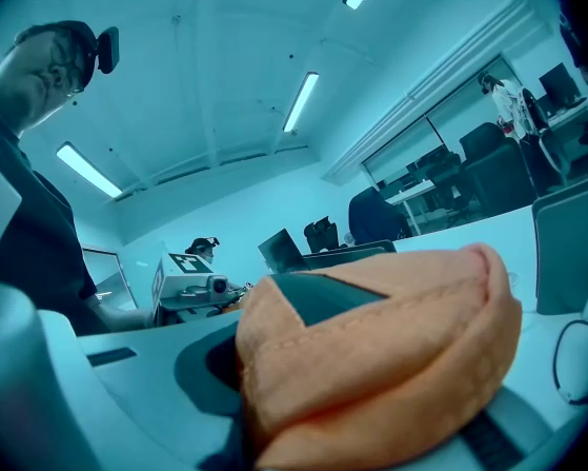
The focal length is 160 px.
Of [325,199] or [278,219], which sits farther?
[325,199]

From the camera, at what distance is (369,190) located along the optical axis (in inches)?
46.77

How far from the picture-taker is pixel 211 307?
6.53 inches

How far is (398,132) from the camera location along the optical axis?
7.670 ft

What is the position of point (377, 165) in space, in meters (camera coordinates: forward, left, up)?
(3.105, -1.822, 1.474)

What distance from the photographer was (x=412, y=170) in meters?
2.537

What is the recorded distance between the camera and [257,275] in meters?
2.775

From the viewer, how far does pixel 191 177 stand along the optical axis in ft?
9.262

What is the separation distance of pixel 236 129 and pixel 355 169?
2.688m

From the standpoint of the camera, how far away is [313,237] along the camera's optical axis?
2.153 metres

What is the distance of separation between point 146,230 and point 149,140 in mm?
1633

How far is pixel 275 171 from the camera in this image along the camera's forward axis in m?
3.387

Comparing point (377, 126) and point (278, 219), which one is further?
point (278, 219)

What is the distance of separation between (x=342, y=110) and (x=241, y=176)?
2.547 metres

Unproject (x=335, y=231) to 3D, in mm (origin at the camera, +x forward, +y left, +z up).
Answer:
(2342, -607, 59)

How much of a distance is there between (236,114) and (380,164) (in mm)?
3000

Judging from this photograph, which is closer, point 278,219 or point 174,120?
point 174,120
